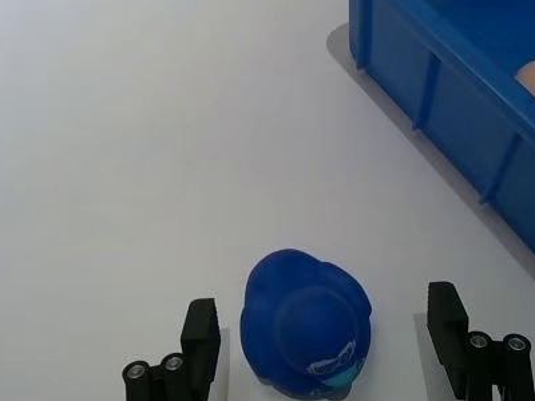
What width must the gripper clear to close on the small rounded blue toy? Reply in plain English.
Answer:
That'd be about 44 millimeters.
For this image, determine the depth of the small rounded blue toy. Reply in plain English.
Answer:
Maybe 160 millimeters.
